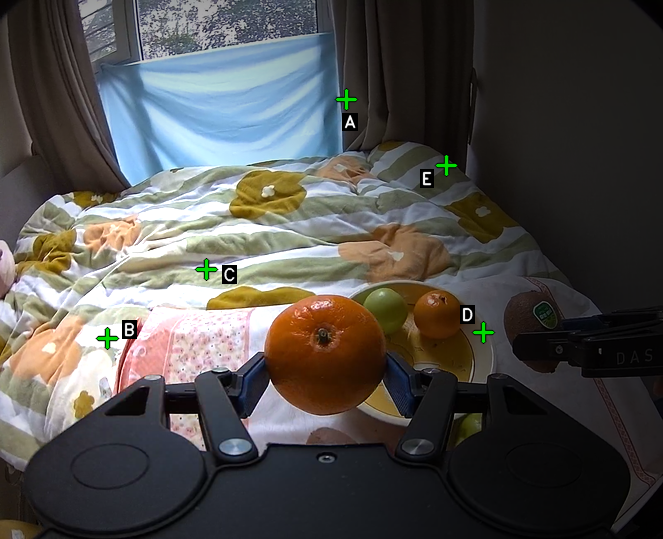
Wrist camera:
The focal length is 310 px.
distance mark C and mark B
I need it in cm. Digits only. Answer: 33
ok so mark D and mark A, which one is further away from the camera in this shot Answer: mark A
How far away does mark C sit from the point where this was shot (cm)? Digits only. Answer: 79
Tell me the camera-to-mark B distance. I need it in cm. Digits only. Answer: 63
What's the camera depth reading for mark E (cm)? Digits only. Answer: 104
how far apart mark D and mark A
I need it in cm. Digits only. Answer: 117
